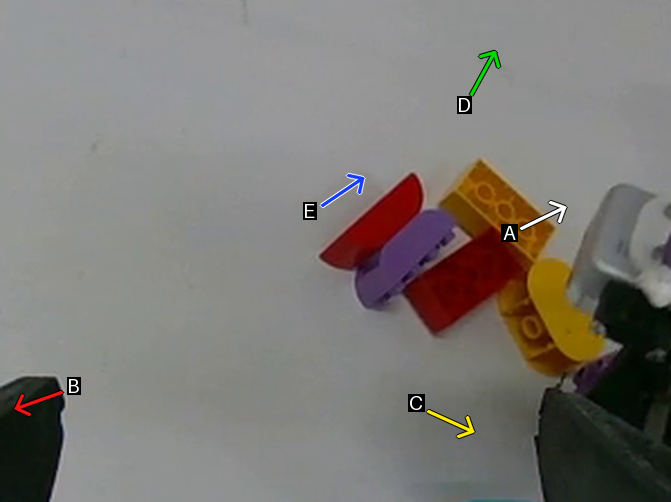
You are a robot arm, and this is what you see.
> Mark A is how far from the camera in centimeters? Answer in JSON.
{"answer_cm": 56.5}
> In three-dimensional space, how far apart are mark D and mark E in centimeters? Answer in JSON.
{"answer_cm": 15.1}
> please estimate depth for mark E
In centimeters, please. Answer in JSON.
{"answer_cm": 50.9}
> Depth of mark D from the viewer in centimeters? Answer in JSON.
{"answer_cm": 59.1}
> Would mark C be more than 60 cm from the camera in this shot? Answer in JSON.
{"answer": false}
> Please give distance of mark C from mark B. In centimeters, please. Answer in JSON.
{"answer_cm": 37.5}
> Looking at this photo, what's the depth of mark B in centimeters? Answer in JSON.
{"answer_cm": 12.8}
